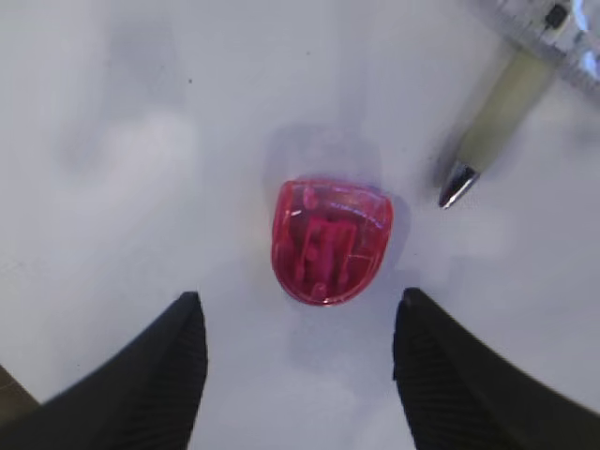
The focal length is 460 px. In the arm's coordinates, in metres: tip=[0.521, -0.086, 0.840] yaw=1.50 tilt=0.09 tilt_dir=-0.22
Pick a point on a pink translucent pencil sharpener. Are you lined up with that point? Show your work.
Pink translucent pencil sharpener: pixel (331, 241)
Spot straight below the gripper: (297, 245)
Error right in the picture ≈ 0.010 m
Error up in the picture ≈ 0.001 m
Picture right, in the arm's axes = (cos(yaw), sin(yaw)) = (cos(1.50), sin(1.50)) = (0.071, 0.997)
Picture up, in the arm's axes = (-sin(yaw), cos(yaw)) = (-0.997, 0.071)
Move = error right × picture right + error up × picture up = 0.010 × (0.071, 0.997) + 0.001 × (-0.997, 0.071) = (0.000, 0.010) m
New position = tip + move = (0.521, -0.086) + (0.000, 0.010) = (0.521, -0.076) m
Distance to move = √(0.000² + 0.010²) = 0.010 m
Lined up (within 0.02 m)? 0.010 < 0.02, so yes
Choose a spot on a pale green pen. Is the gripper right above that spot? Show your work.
Pale green pen: pixel (487, 131)
Spot straight below the gripper: (297, 245)
Error right in the picture ≈ 0.058 m
Error up in the picture ≈ 0.033 m
Picture right, in the arm's axes = (cos(yaw), sin(yaw)) = (cos(1.50), sin(1.50)) = (0.071, 0.997)
Picture up, in the arm's axes = (-sin(yaw), cos(yaw)) = (-0.997, 0.071)
Move = error right × picture right + error up × picture up = 0.058 × (0.071, 0.997) + 0.033 × (-0.997, 0.071) = (-0.029, 0.060) m
New position = tip + move = (0.521, -0.086) + (-0.029, 0.060) = (0.492, -0.026) m
Distance to move = √((-0.029)² + 0.060²) = 0.067 m
Lined up (within 0.02 m)? 0.067 ≥ 0.02, so no
